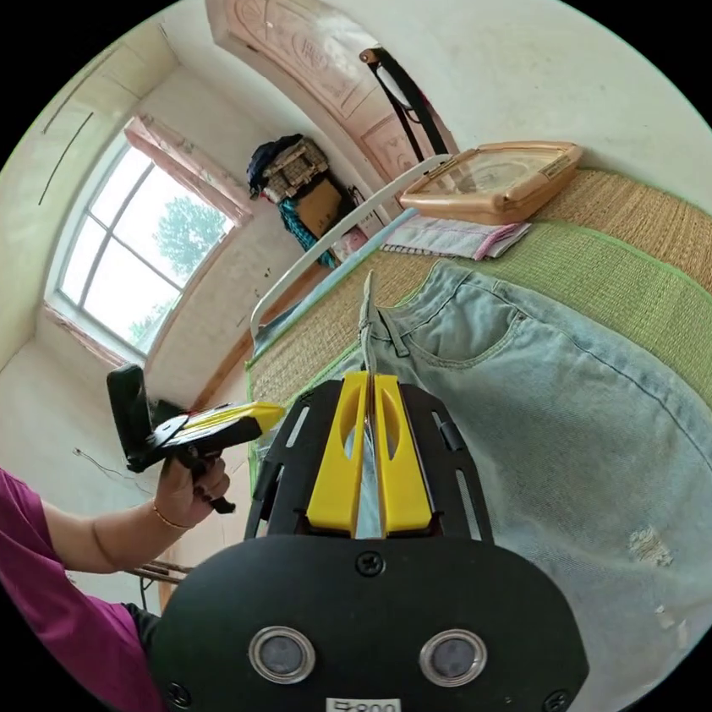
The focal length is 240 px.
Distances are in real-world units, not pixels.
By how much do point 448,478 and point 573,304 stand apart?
1.121 feet

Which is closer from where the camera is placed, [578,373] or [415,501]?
[415,501]

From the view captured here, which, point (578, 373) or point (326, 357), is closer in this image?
point (578, 373)

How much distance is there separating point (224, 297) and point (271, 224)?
1.121 m

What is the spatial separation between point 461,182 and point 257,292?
3.065 m

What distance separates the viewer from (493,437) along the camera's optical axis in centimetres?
20.8

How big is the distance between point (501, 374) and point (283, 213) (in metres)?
2.615

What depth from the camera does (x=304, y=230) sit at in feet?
7.112

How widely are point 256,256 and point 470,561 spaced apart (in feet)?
10.927

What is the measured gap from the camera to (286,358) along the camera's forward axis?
658mm

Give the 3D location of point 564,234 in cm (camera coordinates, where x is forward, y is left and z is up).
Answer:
(29.6, -37.1, 23.4)

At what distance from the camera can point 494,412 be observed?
0.710ft

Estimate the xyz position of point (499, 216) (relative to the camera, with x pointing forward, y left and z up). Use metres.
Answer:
(0.373, -0.275, 0.283)

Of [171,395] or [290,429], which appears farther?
[171,395]

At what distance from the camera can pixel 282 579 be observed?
0.117ft

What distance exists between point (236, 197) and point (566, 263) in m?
3.111

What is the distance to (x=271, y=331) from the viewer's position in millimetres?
812

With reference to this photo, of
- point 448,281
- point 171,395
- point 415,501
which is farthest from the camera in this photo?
point 171,395

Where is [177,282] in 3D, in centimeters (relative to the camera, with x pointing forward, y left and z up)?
(265.7, 243.5, 104.1)

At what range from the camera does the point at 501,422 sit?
20.8cm

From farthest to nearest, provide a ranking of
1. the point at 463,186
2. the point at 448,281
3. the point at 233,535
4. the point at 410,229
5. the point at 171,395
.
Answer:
1. the point at 171,395
2. the point at 233,535
3. the point at 410,229
4. the point at 463,186
5. the point at 448,281

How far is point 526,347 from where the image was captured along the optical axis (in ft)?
0.787

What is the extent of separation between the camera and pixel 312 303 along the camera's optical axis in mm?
739
